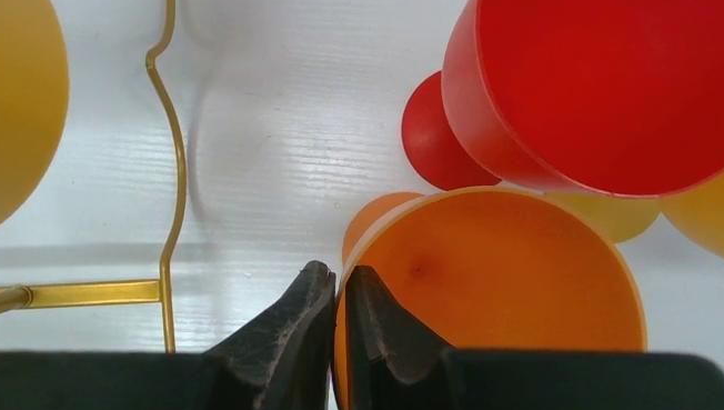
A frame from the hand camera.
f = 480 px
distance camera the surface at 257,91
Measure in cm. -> Approx. 28.5cm.
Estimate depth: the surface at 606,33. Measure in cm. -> Approx. 15.2cm.
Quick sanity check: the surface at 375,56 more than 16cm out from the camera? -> Yes.
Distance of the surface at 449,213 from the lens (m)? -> Approx. 0.142m.
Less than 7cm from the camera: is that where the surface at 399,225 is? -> No.
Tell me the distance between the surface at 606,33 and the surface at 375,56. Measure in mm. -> Approx. 155mm.
